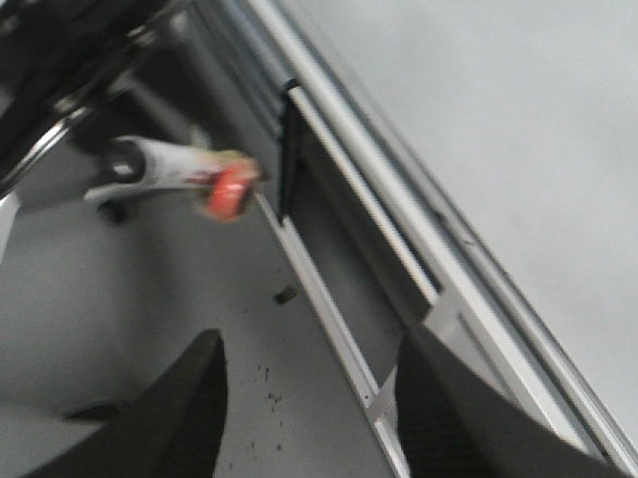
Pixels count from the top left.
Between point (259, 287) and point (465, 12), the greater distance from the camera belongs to point (259, 287).
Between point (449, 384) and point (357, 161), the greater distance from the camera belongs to point (357, 161).
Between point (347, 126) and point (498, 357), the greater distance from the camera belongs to point (347, 126).
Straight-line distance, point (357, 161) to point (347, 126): 0.047 m.
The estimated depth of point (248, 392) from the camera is 1.058 m.
